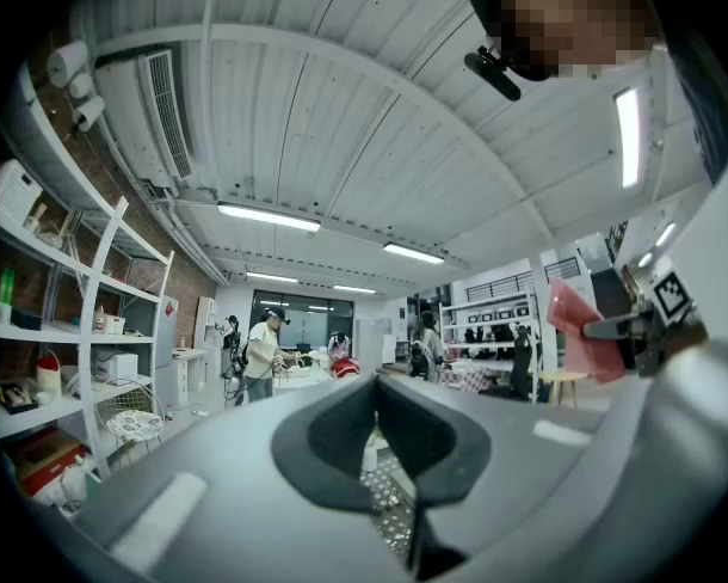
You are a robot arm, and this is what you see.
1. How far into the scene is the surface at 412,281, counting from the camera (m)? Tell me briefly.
Measured from the camera, the surface at 412,281 is 5.300 m away.
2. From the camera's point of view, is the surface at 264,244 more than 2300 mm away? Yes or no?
Yes
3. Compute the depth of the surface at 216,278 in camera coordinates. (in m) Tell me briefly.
The surface at 216,278 lies at roughly 4.041 m from the camera.
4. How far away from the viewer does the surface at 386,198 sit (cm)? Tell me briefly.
In camera coordinates, the surface at 386,198 has a depth of 209.7 cm.
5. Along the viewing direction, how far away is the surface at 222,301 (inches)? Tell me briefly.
The estimated depth of the surface at 222,301 from the camera is 175.3 in.
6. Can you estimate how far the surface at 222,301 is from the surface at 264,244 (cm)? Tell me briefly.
The distance from the surface at 264,244 to the surface at 222,301 is 273.7 cm.
